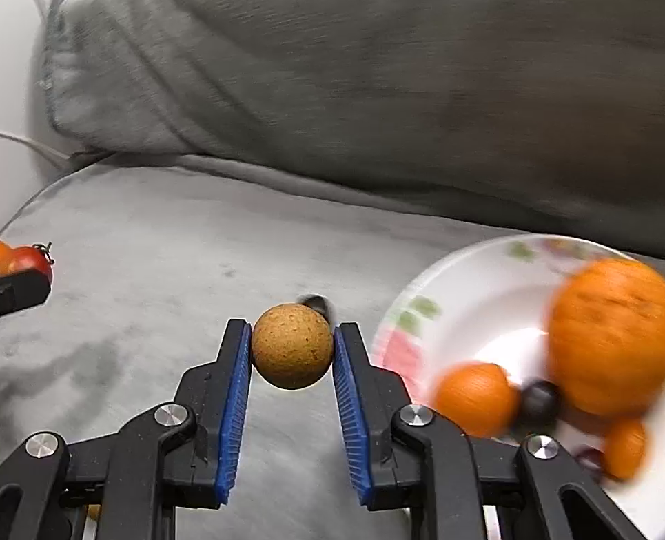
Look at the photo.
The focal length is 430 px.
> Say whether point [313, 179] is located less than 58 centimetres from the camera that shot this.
Yes
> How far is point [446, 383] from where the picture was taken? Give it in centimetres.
17.1 centimetres
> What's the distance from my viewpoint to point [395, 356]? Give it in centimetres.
19.1 centimetres
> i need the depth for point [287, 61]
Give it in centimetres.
25.1 centimetres
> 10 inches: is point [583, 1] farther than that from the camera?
No
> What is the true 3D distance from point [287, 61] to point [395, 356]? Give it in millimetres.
193 millimetres
